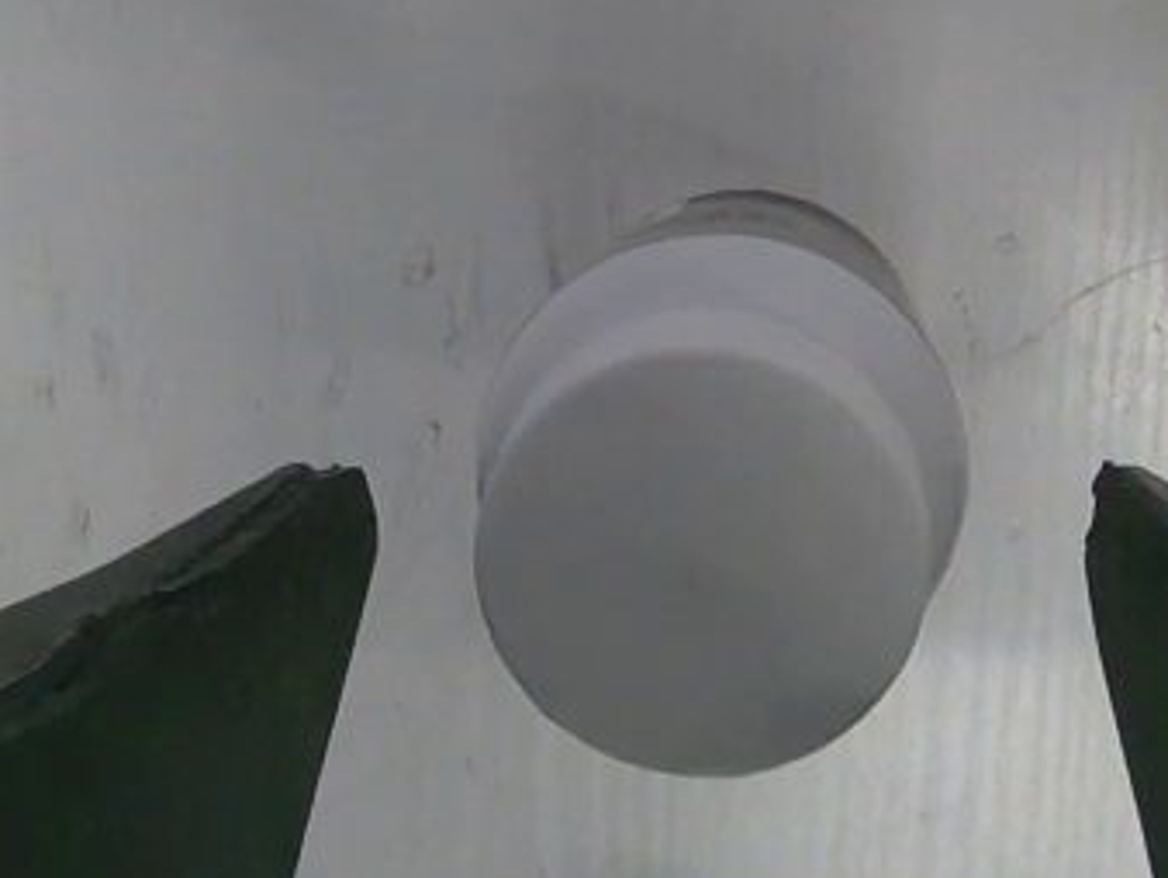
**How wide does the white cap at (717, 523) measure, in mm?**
Looks like 49 mm.

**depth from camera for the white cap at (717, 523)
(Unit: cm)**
Somewhere near 11.3 cm.

